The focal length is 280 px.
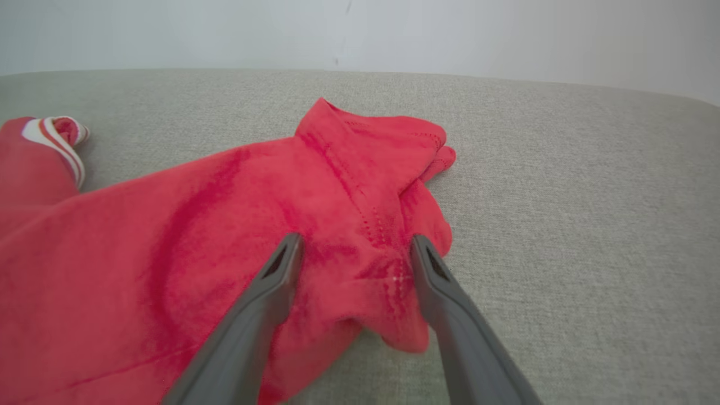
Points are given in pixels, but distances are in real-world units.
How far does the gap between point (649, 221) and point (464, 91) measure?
0.551ft

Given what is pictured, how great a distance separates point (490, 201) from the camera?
162mm

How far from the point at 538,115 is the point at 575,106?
45 millimetres

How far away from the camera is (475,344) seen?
2.53 inches

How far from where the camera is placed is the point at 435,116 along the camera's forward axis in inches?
8.69

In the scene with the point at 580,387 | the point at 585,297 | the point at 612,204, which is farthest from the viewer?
the point at 612,204

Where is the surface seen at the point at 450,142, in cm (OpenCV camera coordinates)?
(6.6, -4.3, 19.7)

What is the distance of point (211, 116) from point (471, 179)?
0.204 meters

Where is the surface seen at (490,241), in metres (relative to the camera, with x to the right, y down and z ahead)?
(0.070, 0.021, 0.144)

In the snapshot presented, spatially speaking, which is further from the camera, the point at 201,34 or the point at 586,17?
the point at 201,34

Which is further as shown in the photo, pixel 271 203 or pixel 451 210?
pixel 451 210

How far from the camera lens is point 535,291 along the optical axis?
127 millimetres

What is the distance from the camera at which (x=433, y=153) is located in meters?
0.143

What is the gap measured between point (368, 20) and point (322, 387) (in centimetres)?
53.2

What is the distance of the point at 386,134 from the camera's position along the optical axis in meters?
0.144

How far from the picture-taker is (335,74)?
283 mm

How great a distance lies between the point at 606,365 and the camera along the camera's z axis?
108 mm

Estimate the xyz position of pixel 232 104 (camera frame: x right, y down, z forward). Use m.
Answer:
(-0.107, -0.085, 0.237)

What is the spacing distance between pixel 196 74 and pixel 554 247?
13.88 inches

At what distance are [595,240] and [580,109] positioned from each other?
15.2 centimetres

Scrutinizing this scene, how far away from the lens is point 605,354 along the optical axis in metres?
0.110

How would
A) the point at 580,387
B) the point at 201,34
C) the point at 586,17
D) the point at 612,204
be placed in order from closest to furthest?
the point at 580,387, the point at 612,204, the point at 586,17, the point at 201,34

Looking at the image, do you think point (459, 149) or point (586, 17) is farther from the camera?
point (586, 17)
